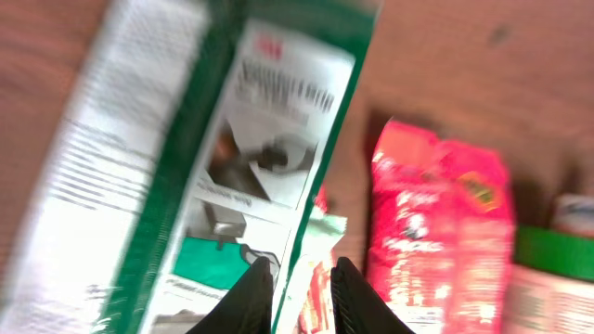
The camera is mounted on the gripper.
point (x=179, y=142) camera distance (cm): 14.3
camera depth of point (x=533, y=155) (cm): 24.3
point (x=240, y=48) depth (cm): 15.6
Distance (point (x=492, y=63), point (x=533, y=155)) (cm): 8.2
